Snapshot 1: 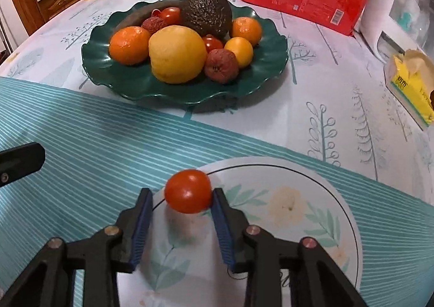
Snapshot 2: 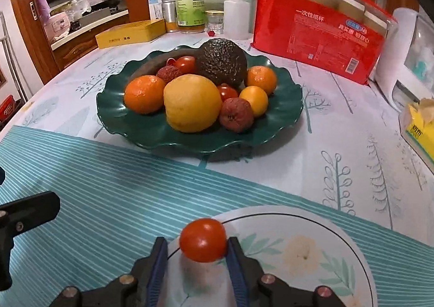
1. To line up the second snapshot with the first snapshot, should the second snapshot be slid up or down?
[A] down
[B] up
[B]
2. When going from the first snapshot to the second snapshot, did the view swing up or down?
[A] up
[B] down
[A]
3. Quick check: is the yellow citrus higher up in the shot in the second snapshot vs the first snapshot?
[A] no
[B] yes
[A]
